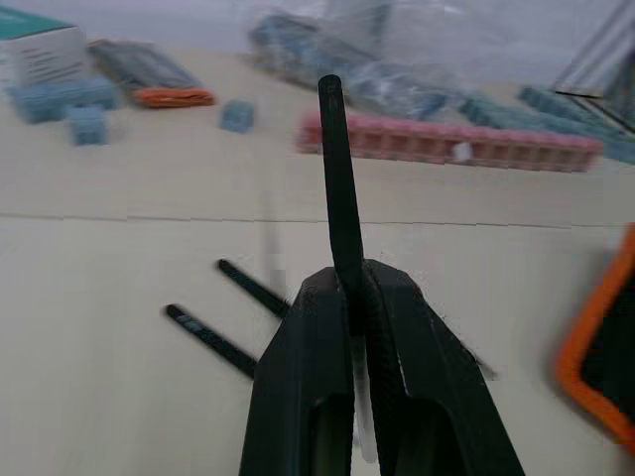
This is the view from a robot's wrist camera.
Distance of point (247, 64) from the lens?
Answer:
53.5 cm
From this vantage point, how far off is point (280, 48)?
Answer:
47.4 cm
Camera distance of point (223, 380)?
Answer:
16.5 cm
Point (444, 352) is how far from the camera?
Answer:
6.4 cm
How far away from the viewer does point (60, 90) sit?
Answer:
33.2 cm
